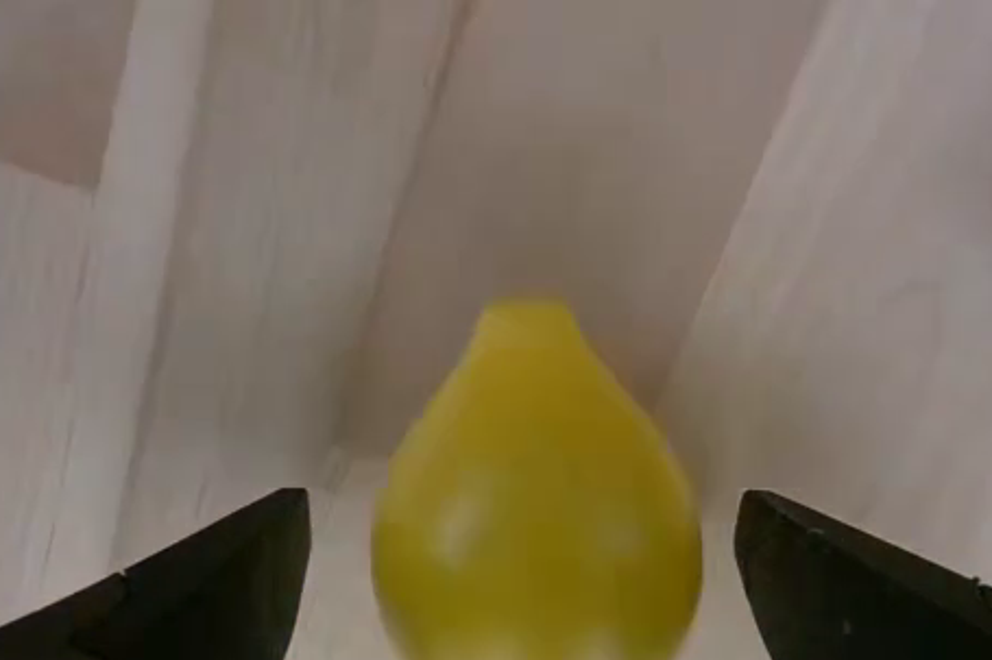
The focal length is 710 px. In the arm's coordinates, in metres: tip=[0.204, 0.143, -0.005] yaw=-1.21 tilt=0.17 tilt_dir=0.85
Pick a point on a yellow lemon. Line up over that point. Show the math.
Yellow lemon: at (537, 534)
Where the gripper would land: (529, 521)
Offset right in the picture ≈ 0.001 m
Offset up in the picture ≈ 0.008 m
Picture right, in the arm's axes = (cos(yaw), sin(yaw)) = (cos(-1.21), sin(-1.21)) = (0.353, -0.936)
Picture up, in the arm's axes = (-sin(yaw), cos(yaw)) = (0.936, 0.353)
Move = offset right · picture right + offset up · picture up = 0.001 · (0.353, -0.936) + 0.008 · (0.936, 0.353) = (0.008, 0.002) m
Goal = tip + move = (0.204, 0.143) + (0.008, 0.002) = (0.212, 0.145) m
Length of the move = √(0.008² + 0.002²) = 0.008 m
Lined up already (within 0.02 m)? 0.008 < 0.02, so yes
